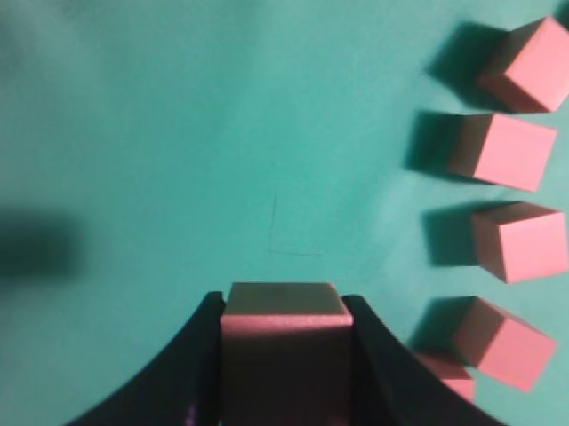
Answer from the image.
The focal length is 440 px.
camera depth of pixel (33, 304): 23 centimetres
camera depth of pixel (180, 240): 22 centimetres
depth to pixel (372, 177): 22 centimetres
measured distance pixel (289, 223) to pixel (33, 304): 14 centimetres
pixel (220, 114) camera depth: 22 centimetres
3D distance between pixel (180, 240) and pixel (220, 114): 7 centimetres
